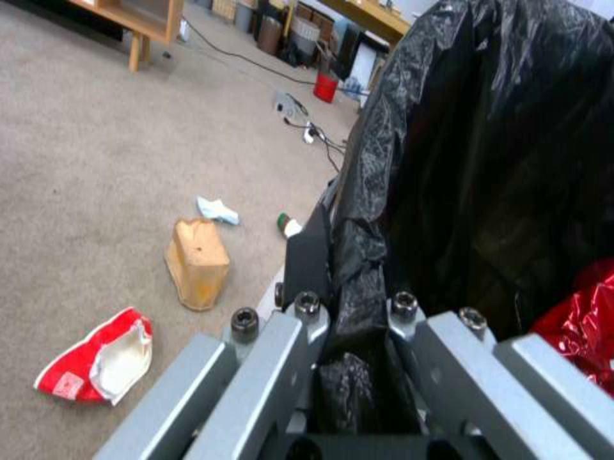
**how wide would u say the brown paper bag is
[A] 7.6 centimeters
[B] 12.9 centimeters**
[B]

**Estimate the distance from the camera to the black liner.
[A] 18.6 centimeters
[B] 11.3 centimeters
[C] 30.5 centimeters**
[A]

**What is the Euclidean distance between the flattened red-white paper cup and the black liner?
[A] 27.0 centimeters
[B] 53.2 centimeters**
[B]

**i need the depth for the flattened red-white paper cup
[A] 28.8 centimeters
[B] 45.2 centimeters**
[B]

